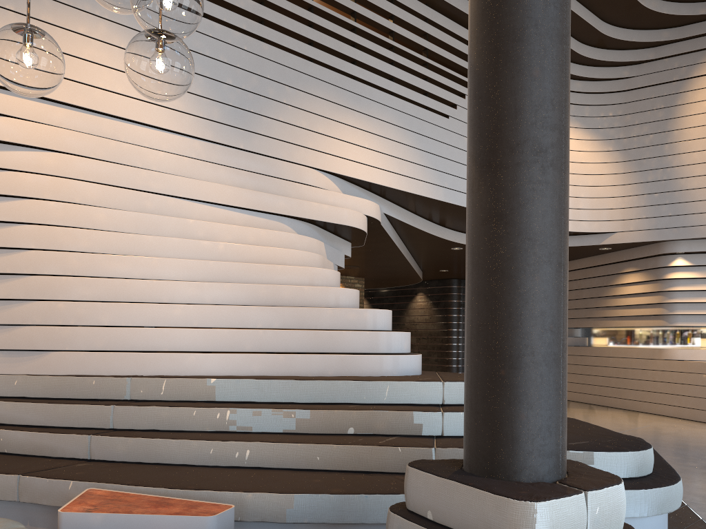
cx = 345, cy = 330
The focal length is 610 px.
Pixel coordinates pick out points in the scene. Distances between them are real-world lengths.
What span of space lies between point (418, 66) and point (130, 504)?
601 centimetres

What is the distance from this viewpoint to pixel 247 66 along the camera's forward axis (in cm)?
549

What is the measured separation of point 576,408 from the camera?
10.8 meters

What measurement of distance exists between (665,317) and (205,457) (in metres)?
8.40

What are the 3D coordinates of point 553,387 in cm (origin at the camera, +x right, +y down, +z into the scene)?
(73, 20, 215)

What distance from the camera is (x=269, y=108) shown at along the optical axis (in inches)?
223

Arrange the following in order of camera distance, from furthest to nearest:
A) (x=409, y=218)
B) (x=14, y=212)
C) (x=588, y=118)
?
(x=588, y=118), (x=409, y=218), (x=14, y=212)

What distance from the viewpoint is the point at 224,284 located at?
186 inches

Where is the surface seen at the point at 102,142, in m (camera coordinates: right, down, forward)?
(-1.85, -1.42, 4.60)

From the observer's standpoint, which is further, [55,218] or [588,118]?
[588,118]

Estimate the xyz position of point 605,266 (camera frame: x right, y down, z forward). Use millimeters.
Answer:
(4541, -1108, 10627)

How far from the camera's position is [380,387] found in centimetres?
423

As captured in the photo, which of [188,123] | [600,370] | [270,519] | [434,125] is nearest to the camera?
[270,519]

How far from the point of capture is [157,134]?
16.1ft

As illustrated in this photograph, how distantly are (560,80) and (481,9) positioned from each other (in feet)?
1.30

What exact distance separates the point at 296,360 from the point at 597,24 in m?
7.21

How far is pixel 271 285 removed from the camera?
15.8 ft

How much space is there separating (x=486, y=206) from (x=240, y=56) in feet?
13.4

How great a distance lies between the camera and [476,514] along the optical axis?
6.60ft

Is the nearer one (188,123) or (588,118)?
(188,123)

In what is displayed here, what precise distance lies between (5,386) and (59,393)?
0.41 m

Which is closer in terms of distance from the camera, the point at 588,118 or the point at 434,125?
the point at 434,125

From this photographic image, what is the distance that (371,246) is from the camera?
28.9 feet
